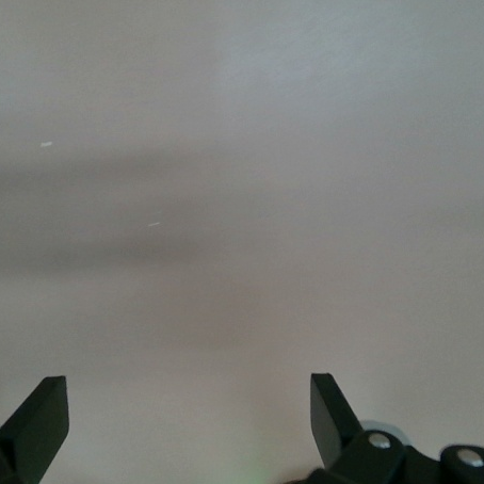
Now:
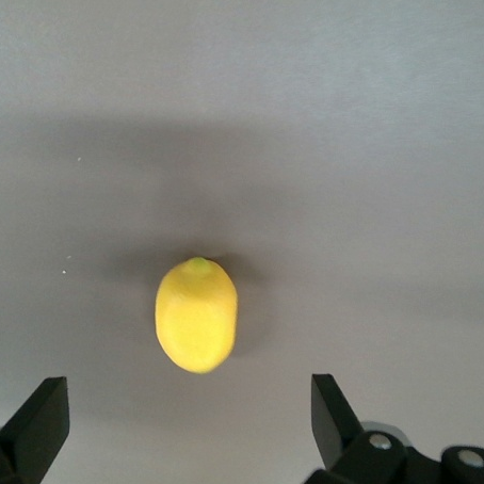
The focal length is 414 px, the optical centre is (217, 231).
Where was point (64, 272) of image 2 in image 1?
[155, 224]
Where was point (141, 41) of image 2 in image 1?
[187, 63]
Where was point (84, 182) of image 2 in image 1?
[162, 160]
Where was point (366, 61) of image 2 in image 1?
[326, 51]
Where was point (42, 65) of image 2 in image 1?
[125, 89]
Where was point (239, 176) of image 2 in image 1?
[262, 135]
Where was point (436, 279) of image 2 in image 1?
[395, 176]
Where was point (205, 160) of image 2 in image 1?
[239, 129]
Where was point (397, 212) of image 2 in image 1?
[362, 139]
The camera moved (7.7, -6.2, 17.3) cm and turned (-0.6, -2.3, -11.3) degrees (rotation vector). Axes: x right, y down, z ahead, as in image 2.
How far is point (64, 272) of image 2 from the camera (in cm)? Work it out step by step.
Match in image 1: (155, 224)
Lens distortion: small
Corrected for the turn = (155, 224) rotated by (0.6, 2.3, 11.3) degrees = (175, 209)
Disparity in x = 175 − 64 = 111 px
Pixels from centre = 175 − 217 = -42 px
Depth = (focal length × move right − pixels from centre × move ahead) ÷ disparity = (414 × 7.7 − (-42) × 17.3) ÷ 111 = (3187.8 − (-726.6)) ÷ 111 = 3914.4 ÷ 111 = 35.3 cm
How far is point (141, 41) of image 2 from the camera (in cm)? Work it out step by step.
Match in image 1: (187, 63)
Lens distortion: small
Corrected for the turn = (187, 63) rotated by (0.6, 2.3, 11.3) degrees = (237, 57)
Disparity in x = 237 − 141 = 96 px
Pixels from centre = 237 − 217 = 20 px
Depth = (focal length × move right − pixels from centre × move ahead) ÷ disparity = (414 × 7.7 − 20 × 17.3) ÷ 96 = (3187.8 − 346) ÷ 96 = 2841.8 ÷ 96 = 29.6 cm
